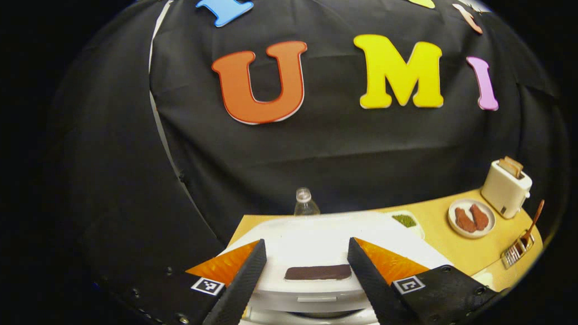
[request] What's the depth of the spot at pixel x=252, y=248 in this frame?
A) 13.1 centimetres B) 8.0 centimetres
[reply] A)
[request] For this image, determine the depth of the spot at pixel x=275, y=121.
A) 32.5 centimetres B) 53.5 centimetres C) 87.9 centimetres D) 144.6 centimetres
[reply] B)
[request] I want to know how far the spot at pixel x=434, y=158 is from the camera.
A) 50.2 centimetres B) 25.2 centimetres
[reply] A)
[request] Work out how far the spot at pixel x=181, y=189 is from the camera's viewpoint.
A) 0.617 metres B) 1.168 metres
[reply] A)
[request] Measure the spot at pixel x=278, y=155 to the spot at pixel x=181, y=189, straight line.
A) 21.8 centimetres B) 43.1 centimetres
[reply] B)
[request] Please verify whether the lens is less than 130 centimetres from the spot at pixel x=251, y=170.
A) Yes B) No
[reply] A)
